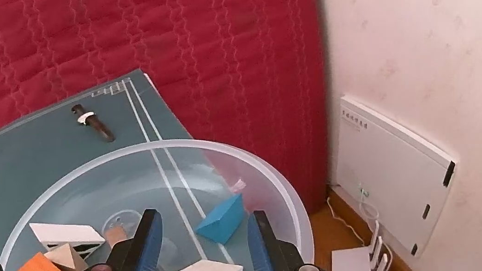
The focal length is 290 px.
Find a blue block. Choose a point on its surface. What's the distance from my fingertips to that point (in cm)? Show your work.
Where the fingertips would meet: pixel (204, 222), depth ≈ 12.9 cm
Blue block: pixel (220, 222), depth ≈ 18.8 cm
Ahead = object depth − fingertip depth = 18.8 − 12.9 = 5.9 cm
Right of the fingertips ≈ 1.1 cm
Down from the fingertips ≈ 1.7 cm
Straight-line distance = √(ahead² + right² + down²) = √(5.9² + 1.1² + 1.7²) = 6.2 cm
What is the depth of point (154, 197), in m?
0.25
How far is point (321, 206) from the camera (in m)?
1.01
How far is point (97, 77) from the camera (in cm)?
57.9
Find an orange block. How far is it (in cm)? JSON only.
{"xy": [39, 270], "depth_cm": 15.1}
